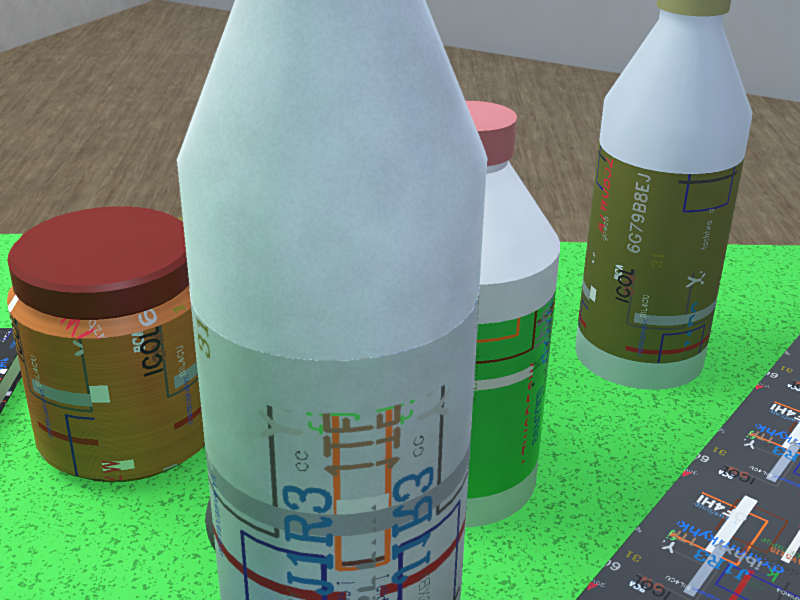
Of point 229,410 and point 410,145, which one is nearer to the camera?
point 410,145

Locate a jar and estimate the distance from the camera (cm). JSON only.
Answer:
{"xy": [107, 342], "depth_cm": 39.2}

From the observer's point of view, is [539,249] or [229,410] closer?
[229,410]

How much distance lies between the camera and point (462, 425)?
279 millimetres

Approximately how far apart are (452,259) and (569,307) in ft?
1.075

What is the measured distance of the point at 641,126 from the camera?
0.438 m

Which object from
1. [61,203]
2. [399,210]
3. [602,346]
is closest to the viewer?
[399,210]

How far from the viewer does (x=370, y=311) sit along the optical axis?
23.7 centimetres

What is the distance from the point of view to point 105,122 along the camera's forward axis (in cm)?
300.8

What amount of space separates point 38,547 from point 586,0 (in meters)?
3.291

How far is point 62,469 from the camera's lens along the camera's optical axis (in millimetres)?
428

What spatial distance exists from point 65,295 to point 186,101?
2900 mm

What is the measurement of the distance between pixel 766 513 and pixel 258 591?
166 mm

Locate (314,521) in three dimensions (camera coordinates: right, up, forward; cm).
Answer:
(-2.2, -5.7, 26.8)

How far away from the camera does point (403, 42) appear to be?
0.743 ft

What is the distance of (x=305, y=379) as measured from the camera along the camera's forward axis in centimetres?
24.6

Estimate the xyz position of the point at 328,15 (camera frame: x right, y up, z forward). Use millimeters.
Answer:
(-15, 60, 219)

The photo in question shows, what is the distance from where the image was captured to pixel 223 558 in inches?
11.75
